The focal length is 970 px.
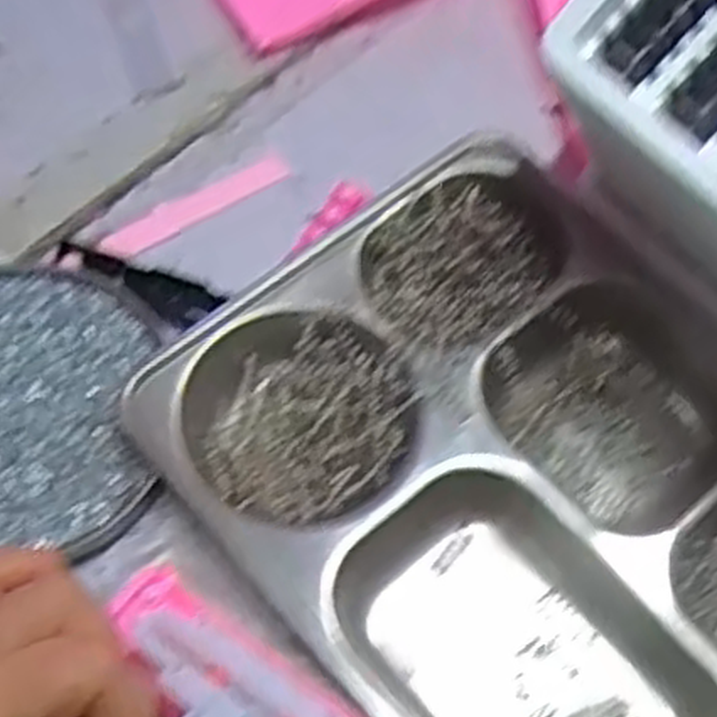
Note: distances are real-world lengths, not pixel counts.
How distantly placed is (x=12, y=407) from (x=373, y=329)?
0.16 m

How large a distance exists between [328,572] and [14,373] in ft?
0.55

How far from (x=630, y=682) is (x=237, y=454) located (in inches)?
7.33

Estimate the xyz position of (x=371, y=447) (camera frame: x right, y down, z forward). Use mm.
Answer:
(6, 38, 409)

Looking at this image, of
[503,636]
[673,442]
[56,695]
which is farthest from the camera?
[673,442]

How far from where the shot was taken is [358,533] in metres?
0.39

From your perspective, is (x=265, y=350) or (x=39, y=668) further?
(x=265, y=350)

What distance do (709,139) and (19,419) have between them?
29.9 centimetres

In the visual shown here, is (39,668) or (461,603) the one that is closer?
(39,668)

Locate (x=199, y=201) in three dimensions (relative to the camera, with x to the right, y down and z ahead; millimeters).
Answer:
(-75, -74, 494)

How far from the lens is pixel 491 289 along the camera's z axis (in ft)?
1.40

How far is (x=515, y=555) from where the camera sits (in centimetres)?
40.6

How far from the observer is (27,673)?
28.6cm

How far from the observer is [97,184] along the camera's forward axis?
0.50 m

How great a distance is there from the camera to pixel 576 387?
433 millimetres

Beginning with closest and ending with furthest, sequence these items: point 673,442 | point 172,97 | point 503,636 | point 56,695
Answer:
1. point 56,695
2. point 503,636
3. point 673,442
4. point 172,97

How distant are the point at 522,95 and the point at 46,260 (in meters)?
0.28

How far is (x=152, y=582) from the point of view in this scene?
1.213 ft

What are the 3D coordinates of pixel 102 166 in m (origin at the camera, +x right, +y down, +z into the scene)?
(-0.122, -0.091, 0.503)

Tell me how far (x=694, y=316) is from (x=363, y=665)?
207 millimetres

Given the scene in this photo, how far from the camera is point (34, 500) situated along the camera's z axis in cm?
41.5

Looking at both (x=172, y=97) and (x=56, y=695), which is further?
(x=172, y=97)

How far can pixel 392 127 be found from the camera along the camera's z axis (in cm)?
55.6
